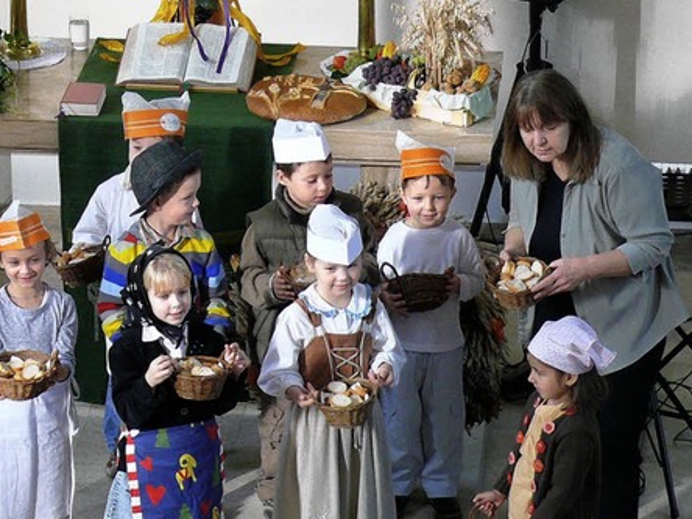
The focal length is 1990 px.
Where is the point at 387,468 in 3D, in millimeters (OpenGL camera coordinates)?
(129, -653, -6230)

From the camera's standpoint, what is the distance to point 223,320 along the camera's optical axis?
6185mm

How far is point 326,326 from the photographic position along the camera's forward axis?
614 cm

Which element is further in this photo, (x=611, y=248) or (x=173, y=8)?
(x=173, y=8)

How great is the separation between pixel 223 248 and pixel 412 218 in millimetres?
1078

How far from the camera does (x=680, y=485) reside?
725 centimetres

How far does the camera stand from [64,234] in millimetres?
7499

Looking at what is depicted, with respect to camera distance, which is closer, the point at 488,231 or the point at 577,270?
the point at 577,270

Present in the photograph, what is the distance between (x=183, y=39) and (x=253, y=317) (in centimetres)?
151

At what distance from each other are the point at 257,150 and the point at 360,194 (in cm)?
49

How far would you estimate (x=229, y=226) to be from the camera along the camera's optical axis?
743 centimetres

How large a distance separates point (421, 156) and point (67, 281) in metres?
1.29

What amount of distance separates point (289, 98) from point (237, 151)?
10.9 inches

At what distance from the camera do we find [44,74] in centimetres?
795

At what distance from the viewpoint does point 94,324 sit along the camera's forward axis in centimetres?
756

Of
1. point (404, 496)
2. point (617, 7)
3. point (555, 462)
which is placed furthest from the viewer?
point (617, 7)

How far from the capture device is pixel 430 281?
648cm

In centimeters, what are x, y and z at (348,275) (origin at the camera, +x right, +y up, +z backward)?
(1, -5, -599)

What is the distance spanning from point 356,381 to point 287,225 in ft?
2.43

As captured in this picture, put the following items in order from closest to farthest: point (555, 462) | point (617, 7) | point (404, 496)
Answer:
point (555, 462), point (404, 496), point (617, 7)

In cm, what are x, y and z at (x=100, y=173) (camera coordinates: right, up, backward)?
(-91, 32, -733)

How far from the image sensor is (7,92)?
7674 mm
